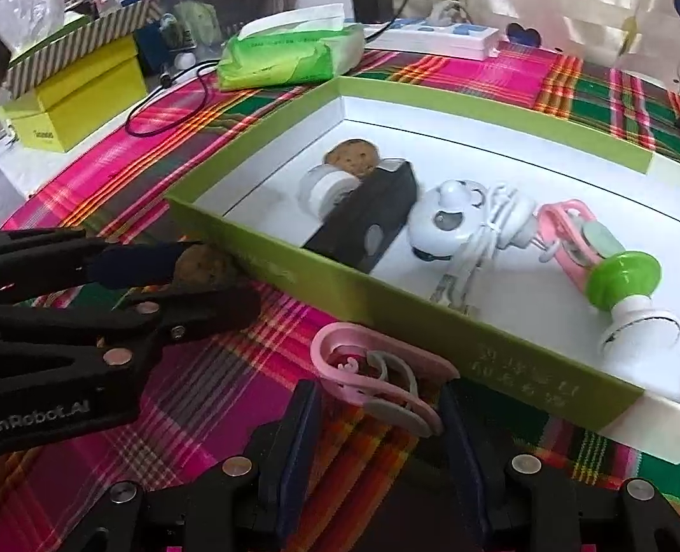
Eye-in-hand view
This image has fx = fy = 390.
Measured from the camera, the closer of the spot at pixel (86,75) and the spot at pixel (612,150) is the spot at pixel (612,150).
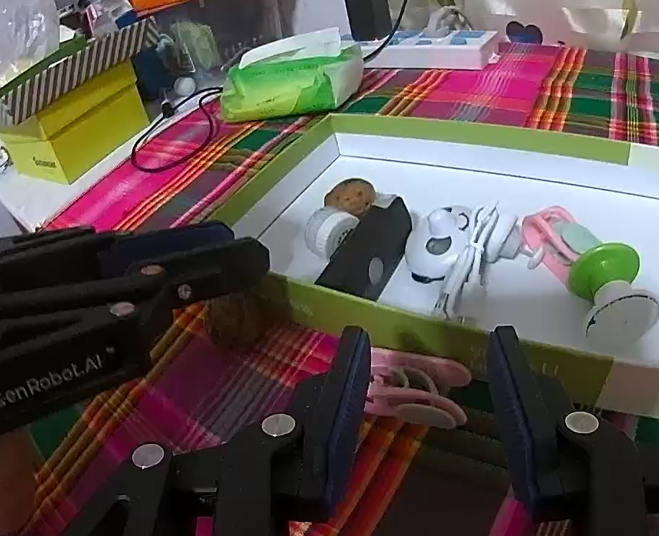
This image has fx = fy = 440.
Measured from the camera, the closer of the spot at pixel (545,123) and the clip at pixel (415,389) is the clip at pixel (415,389).
